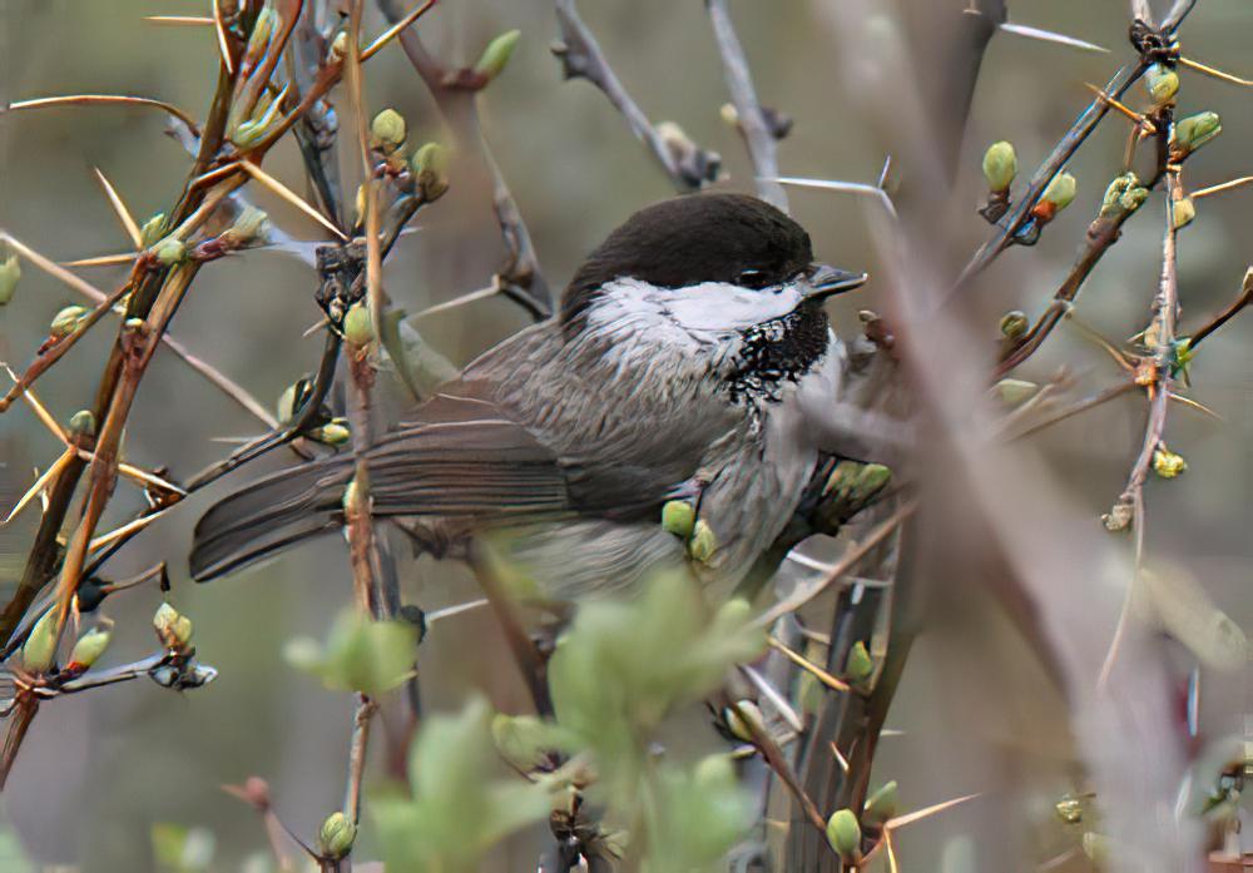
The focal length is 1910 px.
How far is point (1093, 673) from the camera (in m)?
0.282
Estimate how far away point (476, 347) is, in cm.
29.5
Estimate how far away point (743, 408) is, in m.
0.301
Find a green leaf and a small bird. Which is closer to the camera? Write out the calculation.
Green leaf: at (358, 654), depth: about 20.4 cm
Small bird: at (607, 415), depth: about 30.0 cm
Compare the depths: 20.4 < 30.0
Closer: green leaf
